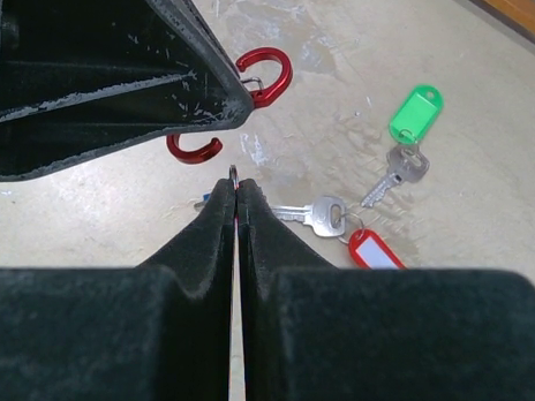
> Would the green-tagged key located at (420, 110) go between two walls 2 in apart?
yes
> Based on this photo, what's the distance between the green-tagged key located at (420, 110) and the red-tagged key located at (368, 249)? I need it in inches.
~3.9 in
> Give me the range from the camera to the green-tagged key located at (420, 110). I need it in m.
Approximately 0.296 m.
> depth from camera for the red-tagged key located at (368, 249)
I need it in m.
The red-tagged key located at (368, 249) sits about 0.262 m away.
